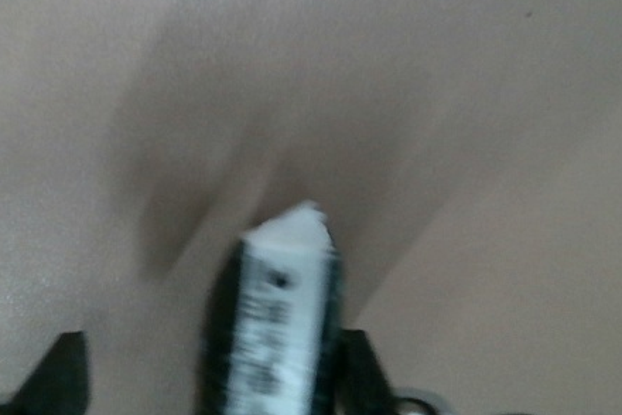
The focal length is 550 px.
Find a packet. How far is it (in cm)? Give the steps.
Location: (266, 377)
Edges: (204, 341), (335, 352)
Span in the image = √((335 − 204)² + (352 − 341)²) = 131 px
True span ≈ 3.4 cm
Depth = focal length × true span / span in the image = 550 × 3.4 / 131 = 14.3 cm
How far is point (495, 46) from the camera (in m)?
0.166
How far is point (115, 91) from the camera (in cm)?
16.3
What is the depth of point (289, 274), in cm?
13.1
